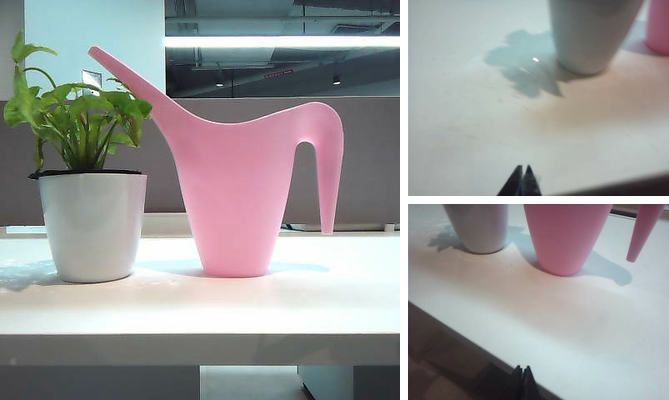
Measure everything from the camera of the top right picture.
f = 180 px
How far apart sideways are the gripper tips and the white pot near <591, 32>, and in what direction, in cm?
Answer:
For the fingers to line up with the white pot near <591, 32>, the hand should shift 6.8 cm right.
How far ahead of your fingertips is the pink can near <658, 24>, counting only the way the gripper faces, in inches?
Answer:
The approach-axis offset between the TCP and the pink can near <658, 24> is 10.5 in.
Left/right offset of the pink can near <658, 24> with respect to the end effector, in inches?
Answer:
For the fingers to line up with the pink can near <658, 24>, the hand should shift 7.9 in right.
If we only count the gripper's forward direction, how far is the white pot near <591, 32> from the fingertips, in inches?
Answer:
Along the tool axis, the white pot near <591, 32> sits beyond the tool tip by 6.7 in.
